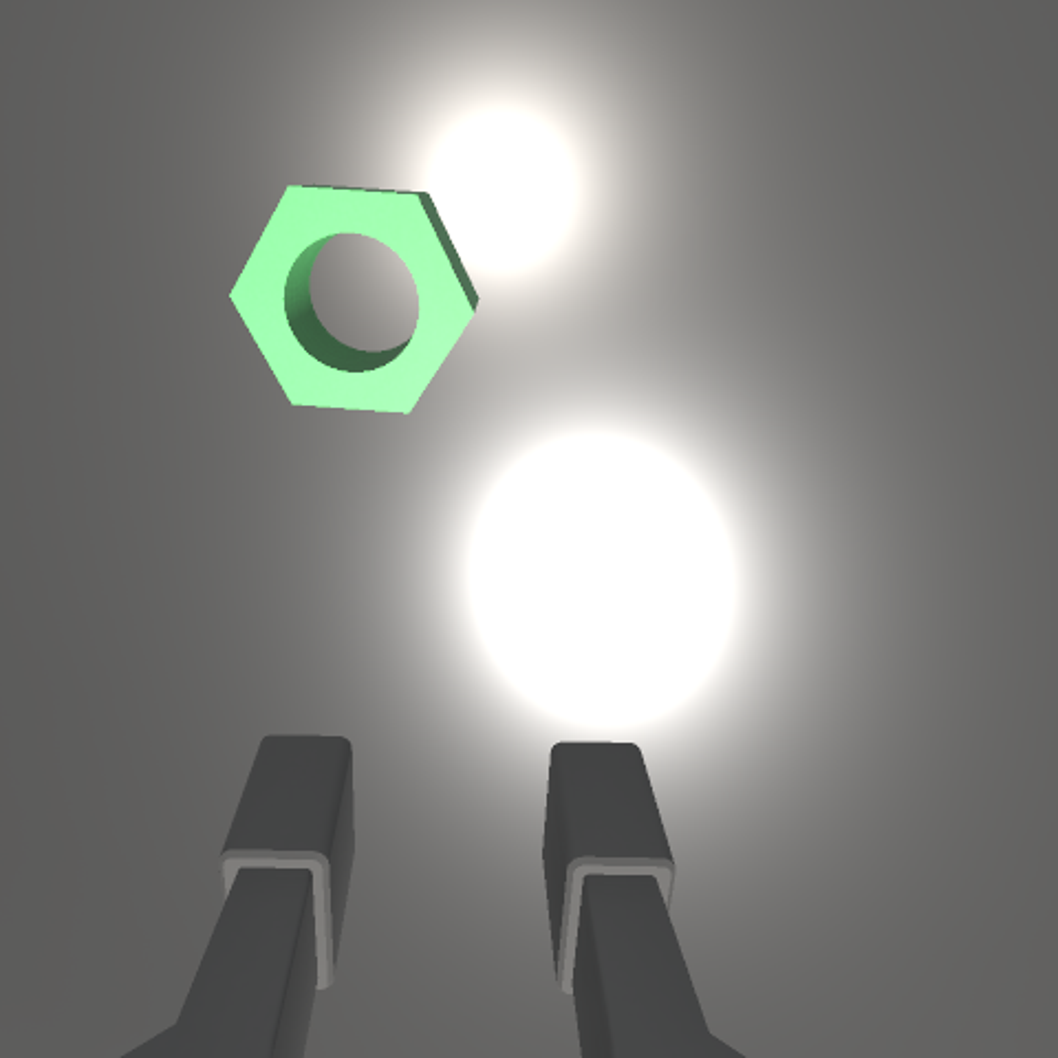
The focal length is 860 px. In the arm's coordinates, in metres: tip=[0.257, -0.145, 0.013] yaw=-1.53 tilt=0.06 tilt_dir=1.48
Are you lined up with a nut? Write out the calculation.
Nut: pixel (296, 320)
Spot straight below the gripper: (480, 538)
Error right in the image: about -0.029 m
Error up in the image: about 0.040 m
Image right, in the arm's axes = (cos(yaw), sin(yaw)) = (cos(-1.53), sin(-1.53)) = (0.041, -0.999)
Image up, in the arm's axes = (-sin(yaw), cos(yaw)) = (0.999, 0.041)
Move = error right * image right + error up * image up = -0.029 * (0.041, -0.999) + 0.040 * (0.999, 0.041) = (0.039, 0.031) m
Goal = tip + move = (0.257, -0.145) + (0.039, 0.031) = (0.296, -0.114) m
Length of the move = sqrt(0.039^2 + 0.031^2) = 0.050 m
Lined up (within 0.02 m)? 0.050 >= 0.02, so no
